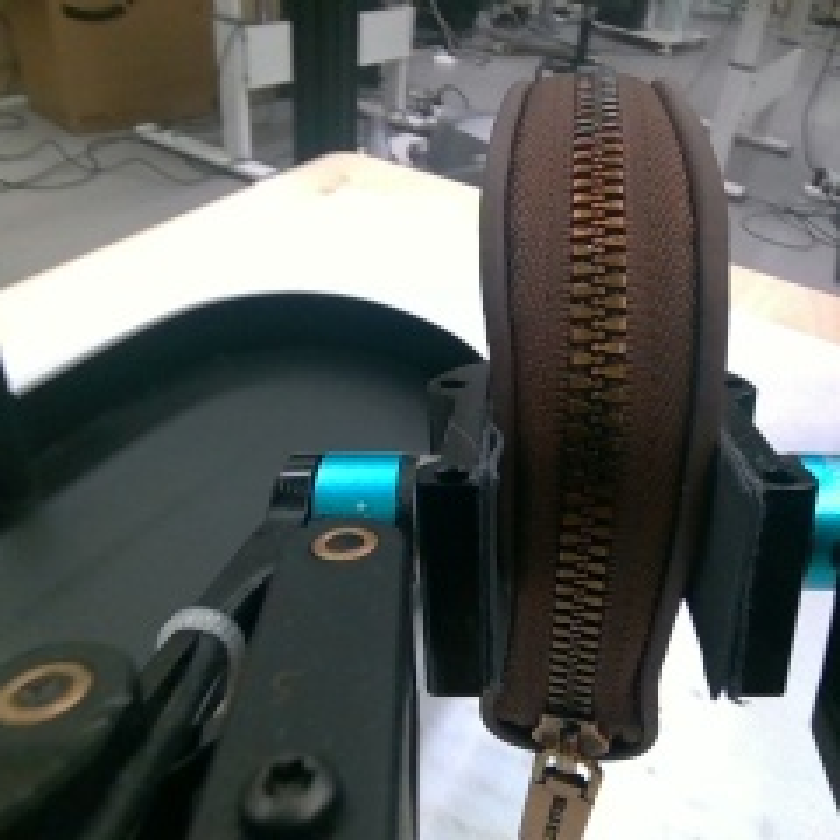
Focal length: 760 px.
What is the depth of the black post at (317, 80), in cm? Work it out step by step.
True span ≈ 9.6 cm
Opposite edges: (295, 80), (355, 80)
Apparent span = 355 − 295 = 60 px
Depth = focal length × true span ÷ apparent span = 760 × 9.6 ÷ 60 = 121.6 cm
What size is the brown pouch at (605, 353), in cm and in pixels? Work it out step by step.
True span ≈ 8.4 cm
Opposite edges: (605, 71), (605, 754)
Apparent span = 754 − 71 = 683 px
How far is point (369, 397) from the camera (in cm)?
33.4
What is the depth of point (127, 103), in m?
2.189
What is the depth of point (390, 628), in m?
0.061
